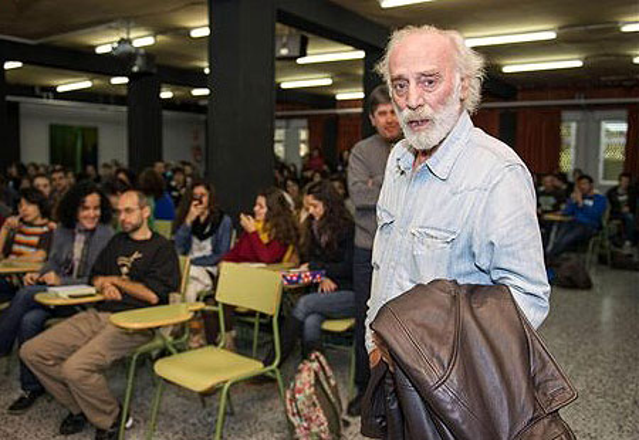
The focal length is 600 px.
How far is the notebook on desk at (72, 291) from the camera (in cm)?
323.2
